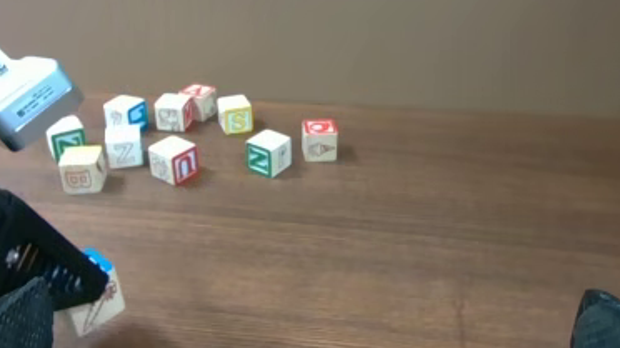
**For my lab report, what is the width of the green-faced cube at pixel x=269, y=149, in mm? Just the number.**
39

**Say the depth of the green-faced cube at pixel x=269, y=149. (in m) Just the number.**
0.479

